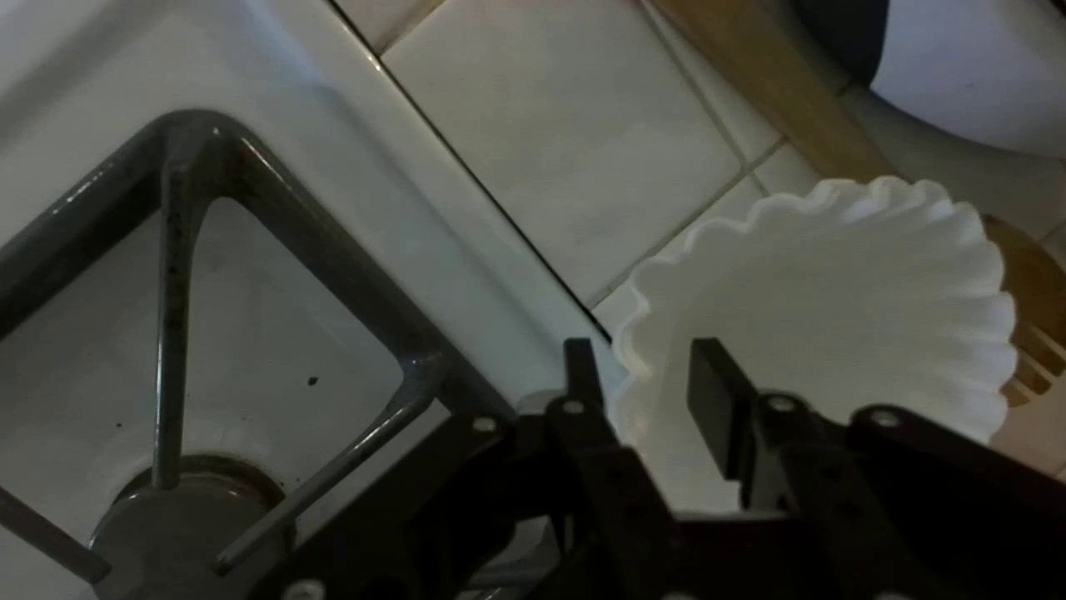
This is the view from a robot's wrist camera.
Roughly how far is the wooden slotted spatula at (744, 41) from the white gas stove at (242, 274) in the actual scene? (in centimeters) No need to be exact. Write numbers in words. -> twenty centimetres
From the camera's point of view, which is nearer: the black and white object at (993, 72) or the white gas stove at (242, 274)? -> the black and white object
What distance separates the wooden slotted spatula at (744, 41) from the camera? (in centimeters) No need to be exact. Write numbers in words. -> twenty-one centimetres
